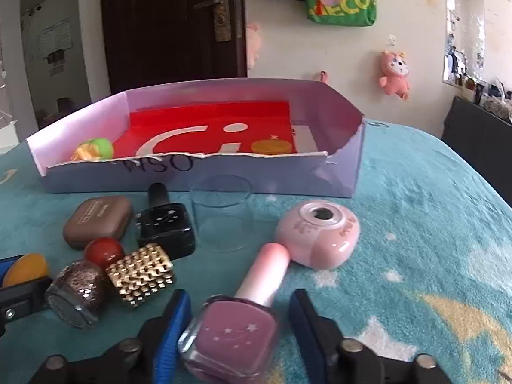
Operator: Would the teal cloth @ [439, 235] mostly fit inside a crop of the image's right half?
Robot: yes
Operator: Would turning the camera left swing it toward or away from the teal cloth @ [439, 235]?
Robot: away from
Operator: If a banner gradually covered the image from the top down, which of the pink round compact or the nail polish bottle @ [227, 346] would be hidden first?
Robot: the pink round compact
Operator: To check whether a tray fits between them, you run a ruler from the pink round compact toward the nail polish bottle @ [227, 346]. Which way in the picture does it point, right or left?
Robot: left
Operator: If the nail polish bottle @ [227, 346] were in the middle of the frame, which direction, right or left, would the camera turn to put the pink round compact there instead?
Robot: right
